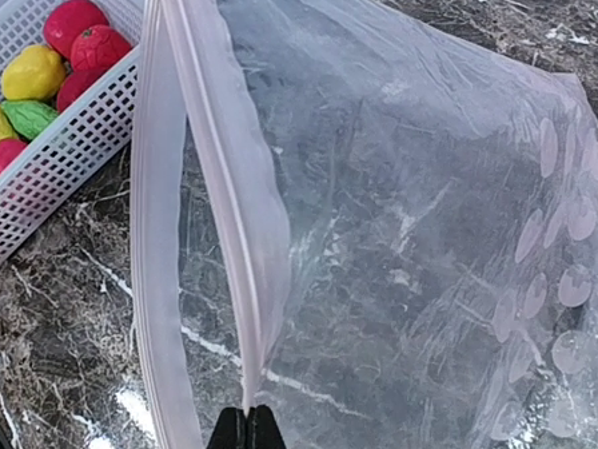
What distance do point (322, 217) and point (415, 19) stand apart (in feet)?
0.730

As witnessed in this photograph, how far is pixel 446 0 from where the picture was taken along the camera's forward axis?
1.305 feet

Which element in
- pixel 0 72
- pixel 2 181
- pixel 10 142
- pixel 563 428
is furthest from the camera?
pixel 0 72

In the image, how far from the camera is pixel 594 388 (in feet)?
0.825

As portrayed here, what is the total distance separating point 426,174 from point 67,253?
0.315 m

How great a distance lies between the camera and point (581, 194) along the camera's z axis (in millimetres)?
302

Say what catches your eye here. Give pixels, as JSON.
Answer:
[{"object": "clear bag", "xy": [418, 233]}, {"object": "pale pink zipper", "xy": [218, 139]}]

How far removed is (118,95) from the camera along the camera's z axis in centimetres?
33.7

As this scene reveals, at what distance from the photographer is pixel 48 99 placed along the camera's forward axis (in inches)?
17.24

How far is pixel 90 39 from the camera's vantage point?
386mm

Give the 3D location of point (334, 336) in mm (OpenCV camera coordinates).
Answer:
(23, 71, 287)

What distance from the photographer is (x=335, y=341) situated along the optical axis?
0.286m

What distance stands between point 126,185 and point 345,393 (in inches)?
10.39

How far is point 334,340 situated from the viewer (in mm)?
286

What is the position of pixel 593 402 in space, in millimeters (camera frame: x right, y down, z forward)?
(198, 120, 248)

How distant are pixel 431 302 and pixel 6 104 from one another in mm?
461

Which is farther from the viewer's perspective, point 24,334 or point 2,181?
point 24,334

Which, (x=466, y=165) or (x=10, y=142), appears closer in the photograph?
(x=466, y=165)
